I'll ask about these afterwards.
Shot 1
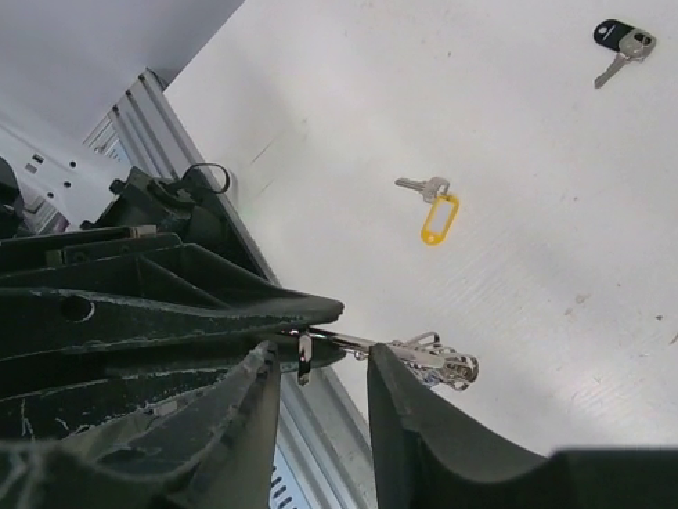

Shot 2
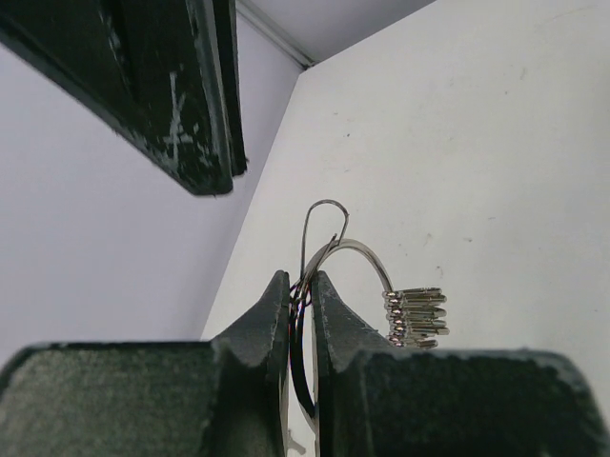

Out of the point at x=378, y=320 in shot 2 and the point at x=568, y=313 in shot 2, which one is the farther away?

the point at x=378, y=320 in shot 2

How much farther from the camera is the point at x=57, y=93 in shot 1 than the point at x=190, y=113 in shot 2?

0.624 m

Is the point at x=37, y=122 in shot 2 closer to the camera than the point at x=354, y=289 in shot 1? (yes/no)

no

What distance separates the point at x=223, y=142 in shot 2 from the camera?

0.107 m

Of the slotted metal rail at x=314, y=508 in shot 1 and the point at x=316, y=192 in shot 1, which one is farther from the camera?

the point at x=316, y=192 in shot 1

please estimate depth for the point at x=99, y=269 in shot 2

0.665 m

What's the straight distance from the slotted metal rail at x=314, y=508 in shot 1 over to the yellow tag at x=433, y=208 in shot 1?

0.290 m

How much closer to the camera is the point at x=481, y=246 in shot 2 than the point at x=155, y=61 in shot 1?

0.396 m

